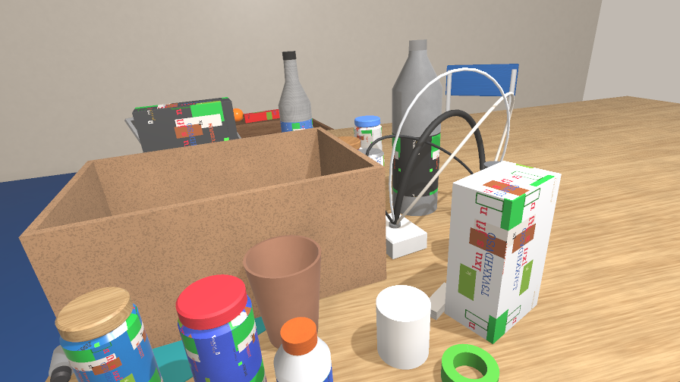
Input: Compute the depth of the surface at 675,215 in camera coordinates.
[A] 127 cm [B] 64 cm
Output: B
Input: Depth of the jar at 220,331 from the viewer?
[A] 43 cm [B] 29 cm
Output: B
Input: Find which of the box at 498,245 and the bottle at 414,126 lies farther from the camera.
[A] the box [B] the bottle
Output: B
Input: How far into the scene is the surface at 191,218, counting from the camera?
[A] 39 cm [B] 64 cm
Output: A
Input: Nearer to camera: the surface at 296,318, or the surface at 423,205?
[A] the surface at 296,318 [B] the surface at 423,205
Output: A
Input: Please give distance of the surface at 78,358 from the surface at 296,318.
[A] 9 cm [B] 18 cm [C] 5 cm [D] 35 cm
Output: B
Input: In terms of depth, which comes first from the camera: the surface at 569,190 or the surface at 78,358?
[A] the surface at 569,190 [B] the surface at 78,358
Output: B
